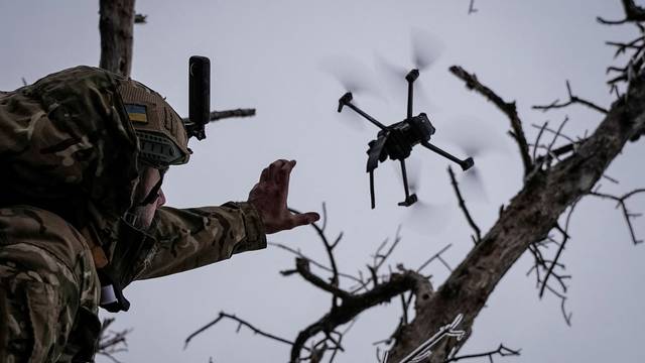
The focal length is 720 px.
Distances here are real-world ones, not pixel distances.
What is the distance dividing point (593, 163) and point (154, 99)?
3066 mm

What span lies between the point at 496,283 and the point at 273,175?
5.29 feet

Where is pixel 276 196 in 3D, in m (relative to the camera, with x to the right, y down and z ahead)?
(-0.18, 0.06, 2.86)

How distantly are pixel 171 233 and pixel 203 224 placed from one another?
0.15 metres

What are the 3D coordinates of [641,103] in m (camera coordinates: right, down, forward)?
(2.00, -0.49, 4.54)

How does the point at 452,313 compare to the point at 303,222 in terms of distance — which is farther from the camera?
the point at 452,313

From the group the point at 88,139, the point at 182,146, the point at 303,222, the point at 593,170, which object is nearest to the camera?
the point at 88,139

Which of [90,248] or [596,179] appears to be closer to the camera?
[90,248]

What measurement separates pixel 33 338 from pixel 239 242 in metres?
1.49

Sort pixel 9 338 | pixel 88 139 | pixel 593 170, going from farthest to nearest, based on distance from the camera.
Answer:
pixel 593 170, pixel 88 139, pixel 9 338

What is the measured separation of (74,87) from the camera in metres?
1.79

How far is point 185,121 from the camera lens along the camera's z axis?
2.51m

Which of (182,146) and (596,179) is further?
(596,179)

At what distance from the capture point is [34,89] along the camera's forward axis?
182cm

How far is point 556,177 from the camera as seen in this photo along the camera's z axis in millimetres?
4219

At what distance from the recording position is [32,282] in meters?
1.46

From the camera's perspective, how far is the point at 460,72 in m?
4.67

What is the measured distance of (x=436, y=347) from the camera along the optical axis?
11.8 ft

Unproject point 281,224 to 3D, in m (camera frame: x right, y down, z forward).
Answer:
(-0.16, 0.17, 2.89)

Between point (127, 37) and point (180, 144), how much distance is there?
6.58 ft

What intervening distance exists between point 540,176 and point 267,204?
1989mm

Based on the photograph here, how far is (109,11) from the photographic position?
3.84 m

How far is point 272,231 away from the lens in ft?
9.61
